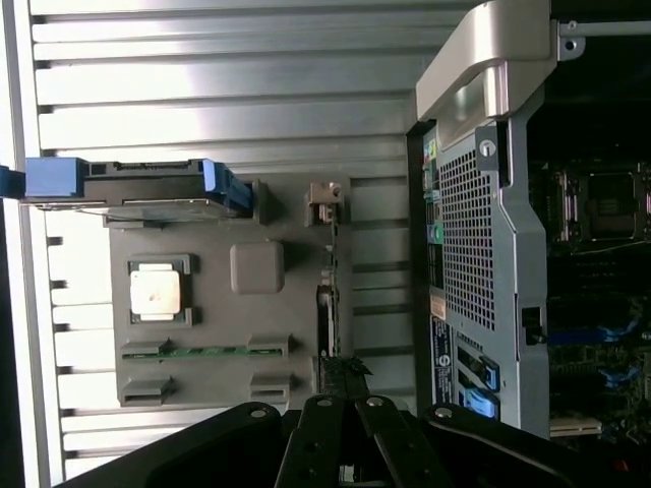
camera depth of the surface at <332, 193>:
10 in
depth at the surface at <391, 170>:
15 in
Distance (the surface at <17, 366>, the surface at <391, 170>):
15 in
